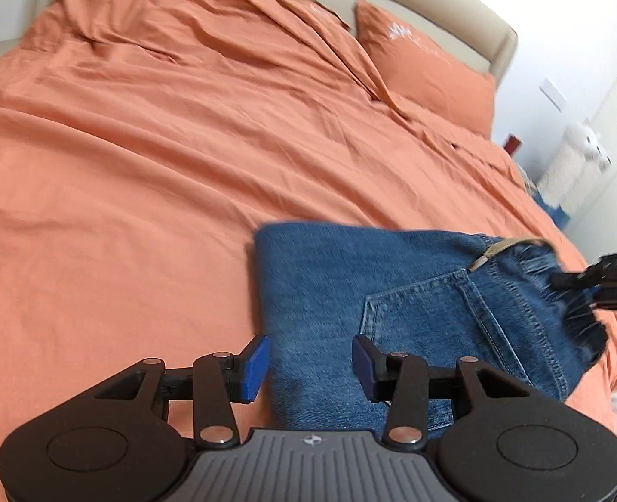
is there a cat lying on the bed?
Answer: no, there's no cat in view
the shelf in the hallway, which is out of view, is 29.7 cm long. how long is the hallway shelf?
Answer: the hallway shelf is 29.7 cm long.
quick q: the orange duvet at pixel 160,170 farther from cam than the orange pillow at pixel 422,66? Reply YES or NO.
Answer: NO.
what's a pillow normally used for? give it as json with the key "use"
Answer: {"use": "resting your head on while sleeping"}
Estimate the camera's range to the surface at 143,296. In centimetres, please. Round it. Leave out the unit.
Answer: 20
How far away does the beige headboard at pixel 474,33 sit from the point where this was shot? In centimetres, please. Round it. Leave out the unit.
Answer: 100
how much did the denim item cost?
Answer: can't tell that from the photo
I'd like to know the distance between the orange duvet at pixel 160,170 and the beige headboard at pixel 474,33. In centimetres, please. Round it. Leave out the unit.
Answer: 141
